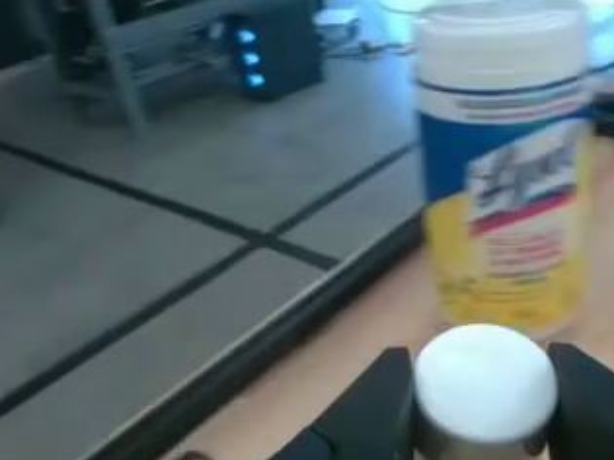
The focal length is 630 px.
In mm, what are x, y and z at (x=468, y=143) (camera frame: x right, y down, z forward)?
(92, -49, 351)

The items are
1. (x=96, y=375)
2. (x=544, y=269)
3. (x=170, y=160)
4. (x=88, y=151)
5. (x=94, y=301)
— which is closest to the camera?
(x=544, y=269)

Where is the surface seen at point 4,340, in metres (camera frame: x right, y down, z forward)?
(-0.949, 0.357, 2.206)

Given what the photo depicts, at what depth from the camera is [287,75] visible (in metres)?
3.889

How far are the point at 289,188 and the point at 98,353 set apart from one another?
1.117 metres

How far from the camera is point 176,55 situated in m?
3.956

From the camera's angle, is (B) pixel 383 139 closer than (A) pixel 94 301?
No

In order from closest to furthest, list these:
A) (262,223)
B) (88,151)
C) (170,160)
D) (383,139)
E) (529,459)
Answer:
(529,459) → (262,223) → (383,139) → (170,160) → (88,151)

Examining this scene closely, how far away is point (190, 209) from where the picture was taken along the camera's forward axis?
9.219 ft

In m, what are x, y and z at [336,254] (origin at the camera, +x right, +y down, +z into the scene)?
(0.111, 0.087, 2.272)

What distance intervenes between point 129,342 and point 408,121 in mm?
1849

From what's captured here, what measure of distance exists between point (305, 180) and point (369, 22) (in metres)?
2.480

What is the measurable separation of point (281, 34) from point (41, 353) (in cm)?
235.5

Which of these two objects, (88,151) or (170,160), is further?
(88,151)

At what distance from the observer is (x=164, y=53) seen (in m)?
3.898

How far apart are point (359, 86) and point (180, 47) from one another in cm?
107.3

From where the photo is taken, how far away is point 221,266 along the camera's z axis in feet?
7.689

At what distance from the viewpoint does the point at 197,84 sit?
4.458 metres

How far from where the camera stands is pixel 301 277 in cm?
217.1

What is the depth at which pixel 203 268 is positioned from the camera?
2368mm

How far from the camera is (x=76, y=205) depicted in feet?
10.029

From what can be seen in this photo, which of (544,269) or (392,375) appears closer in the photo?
(392,375)

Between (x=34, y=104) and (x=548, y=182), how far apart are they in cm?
475.9
